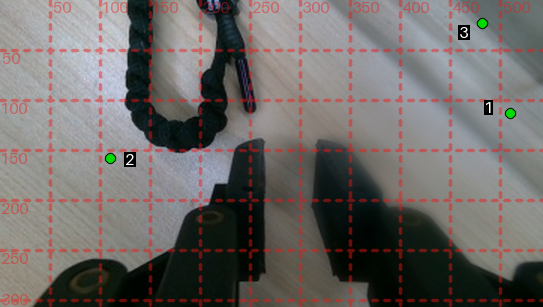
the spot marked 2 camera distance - 4.7in
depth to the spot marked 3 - 4.2in
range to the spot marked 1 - 4.4in
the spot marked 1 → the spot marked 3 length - 1.2in
